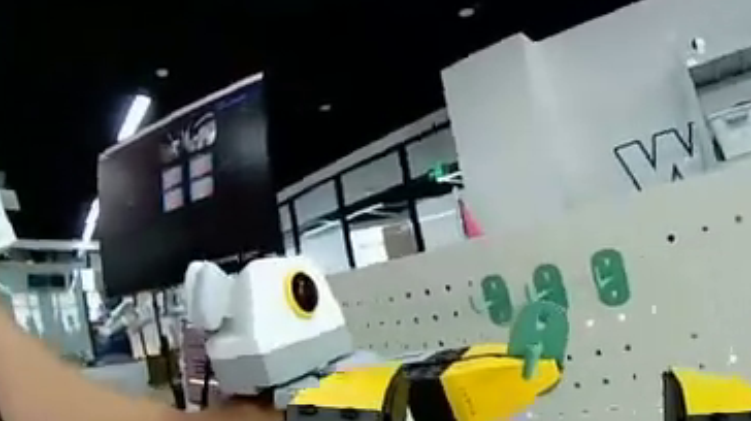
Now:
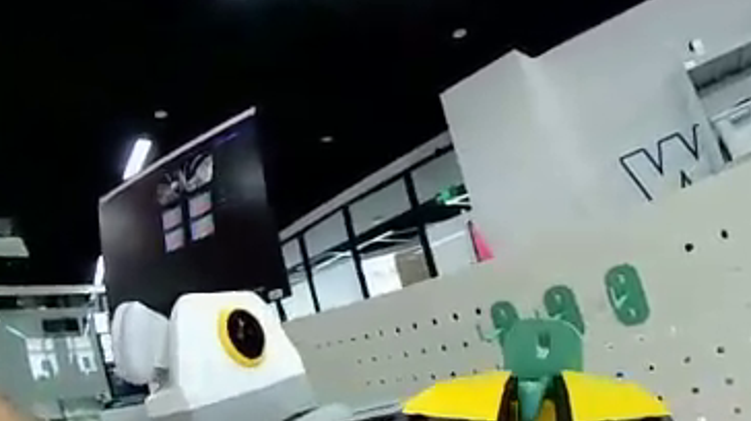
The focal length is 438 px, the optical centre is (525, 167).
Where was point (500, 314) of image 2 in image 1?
[491, 287]
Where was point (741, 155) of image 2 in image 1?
[733, 156]
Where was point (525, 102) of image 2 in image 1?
[524, 85]
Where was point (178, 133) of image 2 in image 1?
[179, 93]
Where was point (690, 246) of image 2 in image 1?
[672, 237]
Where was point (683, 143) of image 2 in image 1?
[678, 139]
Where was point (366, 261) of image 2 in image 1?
[354, 231]
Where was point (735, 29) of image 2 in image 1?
[739, 32]
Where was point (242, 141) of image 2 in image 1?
[247, 105]
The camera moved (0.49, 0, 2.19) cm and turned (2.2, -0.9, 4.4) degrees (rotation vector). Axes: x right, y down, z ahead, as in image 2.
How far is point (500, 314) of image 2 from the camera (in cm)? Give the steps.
Match in image 1: (491, 287)
Lens distortion: small
Without the rotation = (491, 287) rotated by (-2.2, 0.9, -4.4) degrees = (508, 307)
Shift in x = 508 - 500 = 8 px, too small to triangulate
Estimated depth: about 34.2 cm
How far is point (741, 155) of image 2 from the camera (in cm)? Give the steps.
Match in image 1: (733, 156)
Lens distortion: too large to triangulate
Estimated depth: about 198.4 cm
